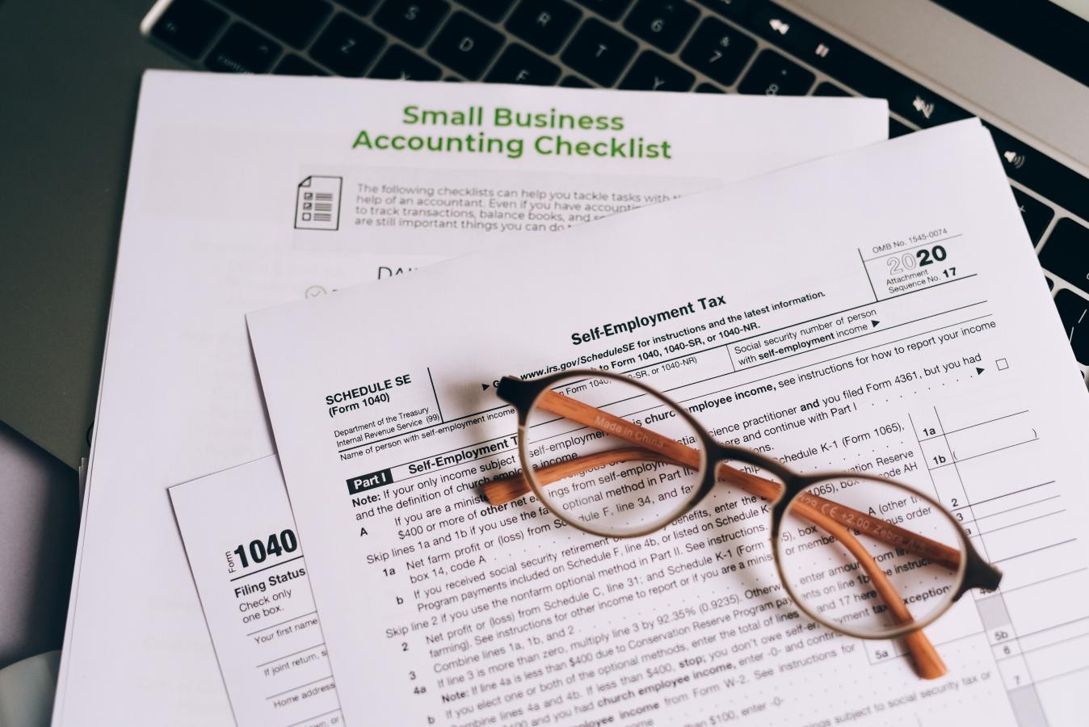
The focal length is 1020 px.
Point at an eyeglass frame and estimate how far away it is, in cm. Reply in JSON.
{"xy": [709, 478], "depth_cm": 26.0}
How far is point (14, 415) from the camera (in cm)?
28.0
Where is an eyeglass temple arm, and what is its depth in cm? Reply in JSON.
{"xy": [693, 460], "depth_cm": 26.5}
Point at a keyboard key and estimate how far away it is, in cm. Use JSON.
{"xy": [718, 51], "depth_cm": 28.3}
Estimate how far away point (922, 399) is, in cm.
26.6
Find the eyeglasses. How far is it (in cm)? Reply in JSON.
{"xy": [810, 526], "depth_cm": 26.4}
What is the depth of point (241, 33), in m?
0.290
